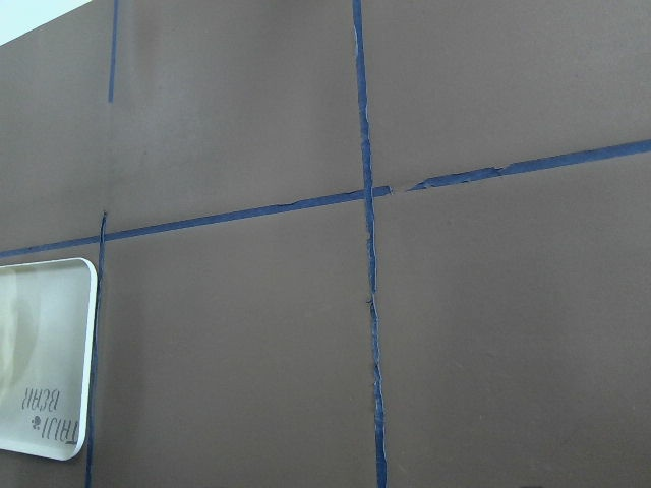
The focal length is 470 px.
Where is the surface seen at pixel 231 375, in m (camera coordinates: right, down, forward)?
(-0.107, 0.150, 0.529)

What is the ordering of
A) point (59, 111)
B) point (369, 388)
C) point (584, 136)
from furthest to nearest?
point (59, 111) → point (369, 388) → point (584, 136)

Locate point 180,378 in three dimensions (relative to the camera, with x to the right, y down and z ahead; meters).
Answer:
(-0.174, 0.163, 0.561)

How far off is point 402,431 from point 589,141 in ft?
1.007

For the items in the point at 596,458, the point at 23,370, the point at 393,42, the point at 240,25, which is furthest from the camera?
the point at 23,370

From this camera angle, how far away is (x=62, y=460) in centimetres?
61.3

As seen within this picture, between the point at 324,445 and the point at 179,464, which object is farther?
the point at 179,464

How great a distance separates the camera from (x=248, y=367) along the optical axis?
1.709 feet

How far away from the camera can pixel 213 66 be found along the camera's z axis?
2.028ft

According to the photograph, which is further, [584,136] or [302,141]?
[302,141]

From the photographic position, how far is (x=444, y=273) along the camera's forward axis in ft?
1.450

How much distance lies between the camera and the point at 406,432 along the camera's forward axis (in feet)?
1.424

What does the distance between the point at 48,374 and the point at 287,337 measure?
0.394 m

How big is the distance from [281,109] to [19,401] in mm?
566

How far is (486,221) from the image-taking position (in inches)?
17.03

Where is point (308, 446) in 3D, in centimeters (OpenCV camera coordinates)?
(-1.8, 20.6, 47.5)

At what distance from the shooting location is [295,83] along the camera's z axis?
0.554m

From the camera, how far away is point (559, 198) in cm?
40.8

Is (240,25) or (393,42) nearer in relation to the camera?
(393,42)

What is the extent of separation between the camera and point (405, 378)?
0.442m

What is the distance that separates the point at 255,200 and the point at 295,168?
6.2 centimetres

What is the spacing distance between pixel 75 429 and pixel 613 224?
670 mm

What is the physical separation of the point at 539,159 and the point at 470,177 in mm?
61
